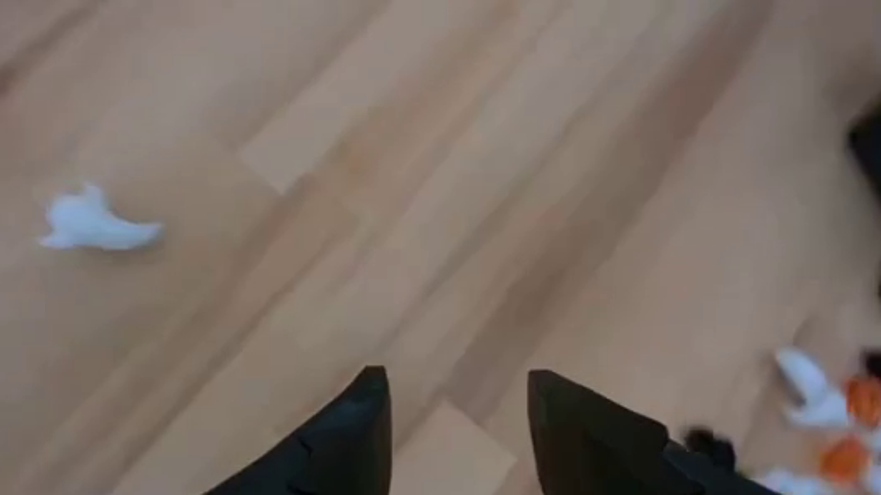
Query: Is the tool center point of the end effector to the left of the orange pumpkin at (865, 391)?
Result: Yes
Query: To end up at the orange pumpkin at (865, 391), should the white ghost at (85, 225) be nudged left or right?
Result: right
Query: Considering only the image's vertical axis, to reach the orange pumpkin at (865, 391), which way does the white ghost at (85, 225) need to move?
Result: down
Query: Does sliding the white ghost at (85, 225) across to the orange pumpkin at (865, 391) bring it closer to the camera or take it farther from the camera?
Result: farther
